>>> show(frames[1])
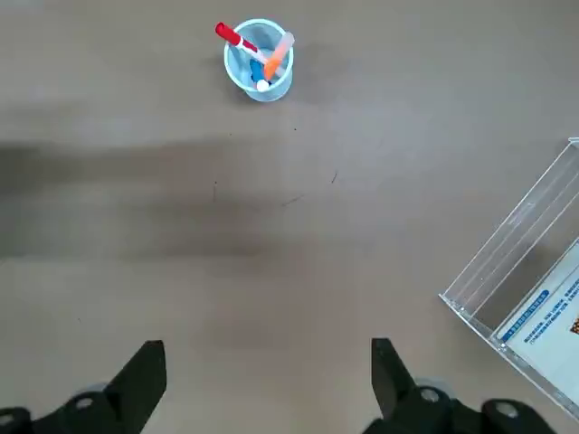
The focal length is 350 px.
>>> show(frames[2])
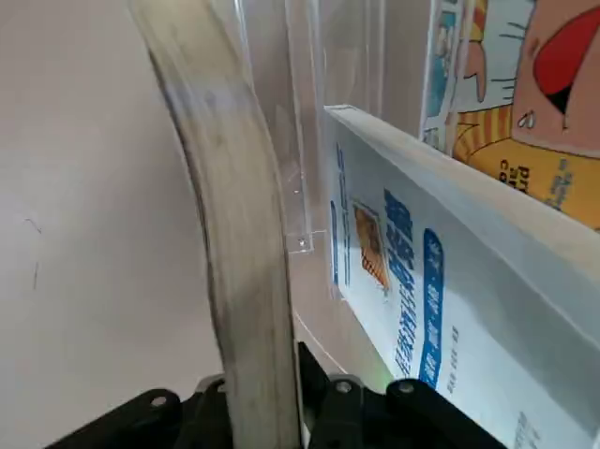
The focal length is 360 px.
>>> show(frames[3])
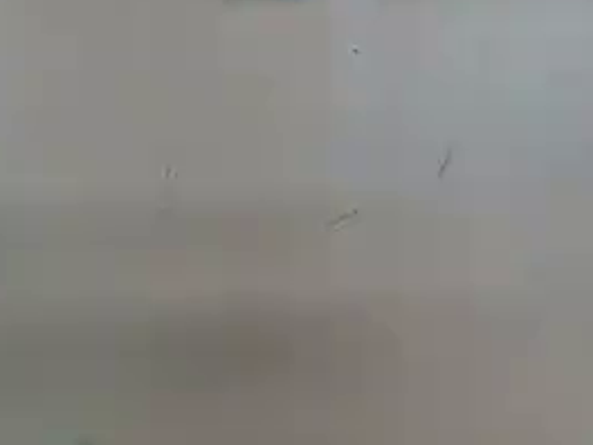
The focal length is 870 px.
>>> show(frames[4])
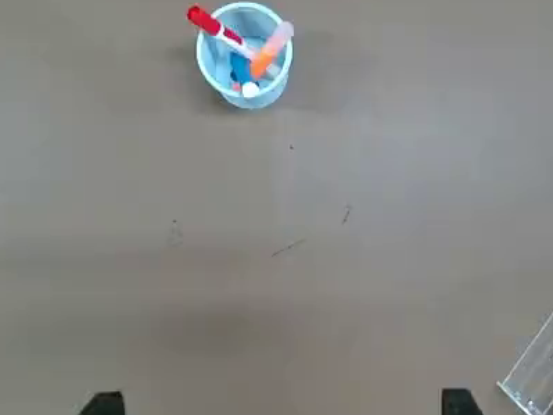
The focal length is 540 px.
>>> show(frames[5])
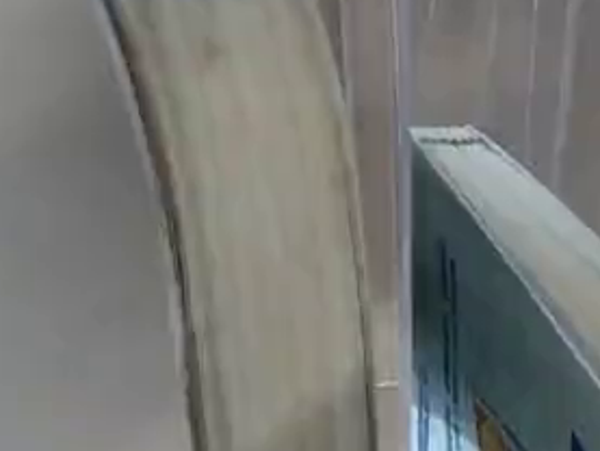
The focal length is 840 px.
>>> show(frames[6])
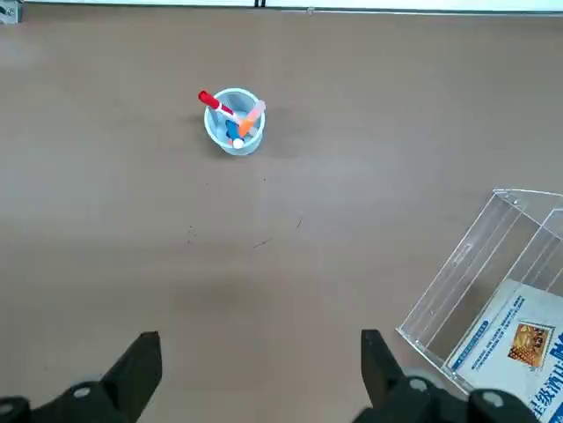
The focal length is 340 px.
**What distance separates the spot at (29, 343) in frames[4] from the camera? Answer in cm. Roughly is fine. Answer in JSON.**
{"result_cm": 63}

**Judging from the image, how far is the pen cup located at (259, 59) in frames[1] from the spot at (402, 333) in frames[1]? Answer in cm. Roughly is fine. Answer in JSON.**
{"result_cm": 49}

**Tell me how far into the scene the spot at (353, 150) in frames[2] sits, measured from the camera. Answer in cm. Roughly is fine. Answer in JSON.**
{"result_cm": 23}

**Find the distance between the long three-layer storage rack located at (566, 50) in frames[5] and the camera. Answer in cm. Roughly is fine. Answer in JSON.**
{"result_cm": 31}

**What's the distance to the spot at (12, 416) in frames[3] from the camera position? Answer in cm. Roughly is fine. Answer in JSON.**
{"result_cm": 66}

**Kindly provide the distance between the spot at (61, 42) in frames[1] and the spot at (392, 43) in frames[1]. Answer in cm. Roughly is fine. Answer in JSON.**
{"result_cm": 53}

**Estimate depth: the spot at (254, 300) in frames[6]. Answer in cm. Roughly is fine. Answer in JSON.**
{"result_cm": 62}

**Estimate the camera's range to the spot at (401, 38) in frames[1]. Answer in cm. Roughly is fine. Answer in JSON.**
{"result_cm": 53}

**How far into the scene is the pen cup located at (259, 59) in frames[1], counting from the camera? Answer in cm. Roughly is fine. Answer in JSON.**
{"result_cm": 47}

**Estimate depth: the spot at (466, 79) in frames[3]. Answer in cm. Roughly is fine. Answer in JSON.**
{"result_cm": 60}

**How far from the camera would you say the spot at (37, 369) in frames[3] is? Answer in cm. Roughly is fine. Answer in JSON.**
{"result_cm": 65}

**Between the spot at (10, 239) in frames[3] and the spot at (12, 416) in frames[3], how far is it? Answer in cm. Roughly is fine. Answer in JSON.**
{"result_cm": 13}

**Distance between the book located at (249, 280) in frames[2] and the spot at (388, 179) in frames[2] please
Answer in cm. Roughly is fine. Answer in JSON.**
{"result_cm": 12}

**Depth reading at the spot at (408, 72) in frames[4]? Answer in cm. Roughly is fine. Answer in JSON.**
{"result_cm": 60}

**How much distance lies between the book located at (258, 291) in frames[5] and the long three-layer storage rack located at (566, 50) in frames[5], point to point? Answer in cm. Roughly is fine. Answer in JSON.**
{"result_cm": 26}

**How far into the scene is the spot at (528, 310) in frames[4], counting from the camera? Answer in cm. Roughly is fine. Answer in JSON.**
{"result_cm": 60}

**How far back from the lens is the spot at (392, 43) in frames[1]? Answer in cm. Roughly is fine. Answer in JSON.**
{"result_cm": 53}

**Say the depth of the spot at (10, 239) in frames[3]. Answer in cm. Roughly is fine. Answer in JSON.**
{"result_cm": 64}

